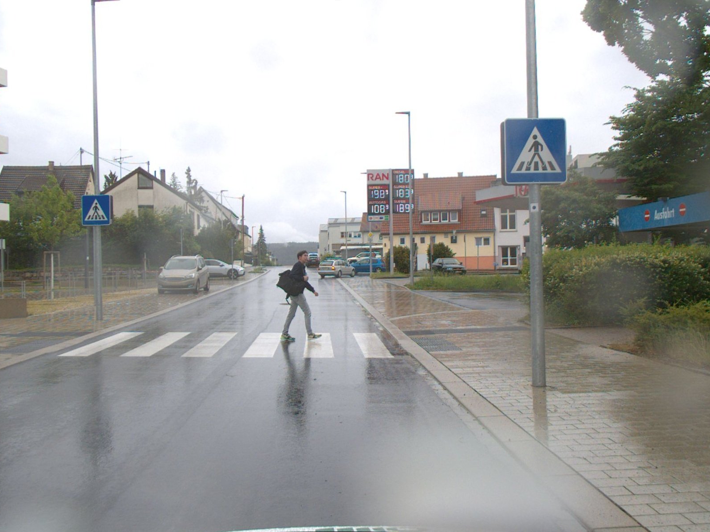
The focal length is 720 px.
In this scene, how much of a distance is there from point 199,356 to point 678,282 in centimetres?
1023

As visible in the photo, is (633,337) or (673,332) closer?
(673,332)

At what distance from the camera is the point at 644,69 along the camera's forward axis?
8296 millimetres

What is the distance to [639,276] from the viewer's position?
15475 millimetres

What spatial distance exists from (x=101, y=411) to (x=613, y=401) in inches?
554

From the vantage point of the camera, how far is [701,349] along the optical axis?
997cm

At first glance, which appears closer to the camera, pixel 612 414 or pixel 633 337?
pixel 612 414

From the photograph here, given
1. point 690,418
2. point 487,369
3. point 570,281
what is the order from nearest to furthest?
1. point 690,418
2. point 487,369
3. point 570,281

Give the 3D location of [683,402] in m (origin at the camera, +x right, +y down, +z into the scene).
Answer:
(3.35, 1.33, 7.44)

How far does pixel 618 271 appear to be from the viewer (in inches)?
598

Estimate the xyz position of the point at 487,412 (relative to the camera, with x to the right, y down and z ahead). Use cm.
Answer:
(158, 167, 861)

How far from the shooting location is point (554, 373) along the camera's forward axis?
16.6 meters

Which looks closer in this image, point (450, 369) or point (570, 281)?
point (450, 369)

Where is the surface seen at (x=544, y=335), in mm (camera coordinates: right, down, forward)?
(4246, 1482, 16172)

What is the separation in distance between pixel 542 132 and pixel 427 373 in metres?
3.43

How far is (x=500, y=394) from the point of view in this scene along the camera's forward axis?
8.24m

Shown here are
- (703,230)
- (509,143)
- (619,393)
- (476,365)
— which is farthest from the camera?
(703,230)

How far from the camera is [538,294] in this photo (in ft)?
55.4

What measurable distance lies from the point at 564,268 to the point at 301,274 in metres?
6.27

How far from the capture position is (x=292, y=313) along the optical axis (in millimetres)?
14261

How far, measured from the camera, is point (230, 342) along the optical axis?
44.8ft

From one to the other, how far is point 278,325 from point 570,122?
391 inches

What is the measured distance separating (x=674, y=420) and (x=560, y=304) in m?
9.86
